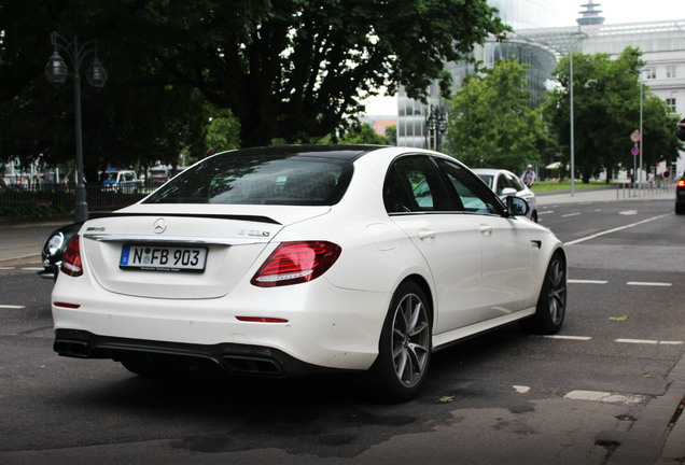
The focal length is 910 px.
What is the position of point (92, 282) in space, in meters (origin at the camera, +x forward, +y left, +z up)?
(5.11, 1.40, -0.28)

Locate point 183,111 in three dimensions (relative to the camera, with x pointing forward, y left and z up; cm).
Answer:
(3975, 693, 528)

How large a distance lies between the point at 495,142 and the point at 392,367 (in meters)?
73.8

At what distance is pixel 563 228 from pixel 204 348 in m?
19.8

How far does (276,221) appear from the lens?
15.7 feet

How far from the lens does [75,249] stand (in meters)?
5.31

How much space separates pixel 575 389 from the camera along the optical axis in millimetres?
5723

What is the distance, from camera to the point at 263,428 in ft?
15.7

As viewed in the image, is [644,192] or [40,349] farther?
[644,192]

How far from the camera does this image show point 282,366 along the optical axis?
4.58m

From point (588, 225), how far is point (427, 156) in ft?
64.0

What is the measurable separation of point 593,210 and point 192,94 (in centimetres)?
1772

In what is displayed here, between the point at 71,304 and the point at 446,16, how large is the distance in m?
24.7

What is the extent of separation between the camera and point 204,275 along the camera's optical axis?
4.78 m

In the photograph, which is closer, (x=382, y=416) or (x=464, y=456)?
(x=464, y=456)

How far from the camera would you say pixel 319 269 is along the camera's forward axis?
185 inches

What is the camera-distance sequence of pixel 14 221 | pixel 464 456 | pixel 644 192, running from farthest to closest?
pixel 644 192 > pixel 14 221 > pixel 464 456

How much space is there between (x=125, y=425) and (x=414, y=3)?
23757mm

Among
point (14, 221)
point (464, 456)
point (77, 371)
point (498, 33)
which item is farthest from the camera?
point (498, 33)

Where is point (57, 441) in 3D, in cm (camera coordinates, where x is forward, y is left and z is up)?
(452, 141, -104)

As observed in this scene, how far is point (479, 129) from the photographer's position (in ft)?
256

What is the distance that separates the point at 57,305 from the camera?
5.18m

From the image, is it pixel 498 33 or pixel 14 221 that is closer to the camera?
pixel 14 221
